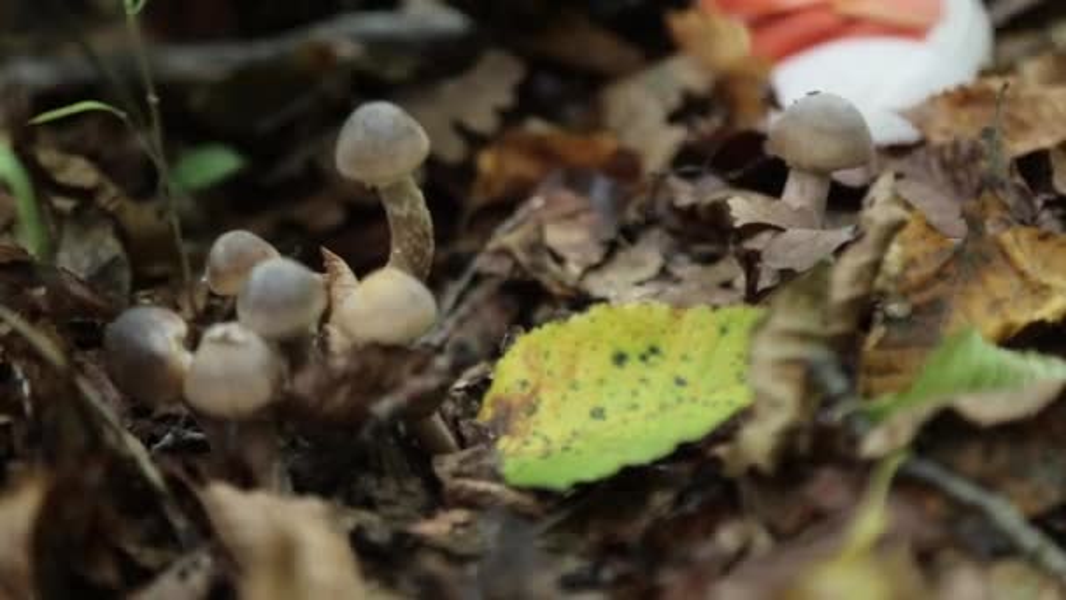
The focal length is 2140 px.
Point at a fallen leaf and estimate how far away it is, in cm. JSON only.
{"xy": [616, 388], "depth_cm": 43.6}
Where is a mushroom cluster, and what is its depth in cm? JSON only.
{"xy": [290, 295], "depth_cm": 40.3}
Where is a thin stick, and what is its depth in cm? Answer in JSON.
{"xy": [160, 158], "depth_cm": 51.1}
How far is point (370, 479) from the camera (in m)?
0.427
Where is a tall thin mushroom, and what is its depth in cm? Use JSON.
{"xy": [391, 178], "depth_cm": 45.7}
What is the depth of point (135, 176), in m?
0.681
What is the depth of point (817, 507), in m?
0.386
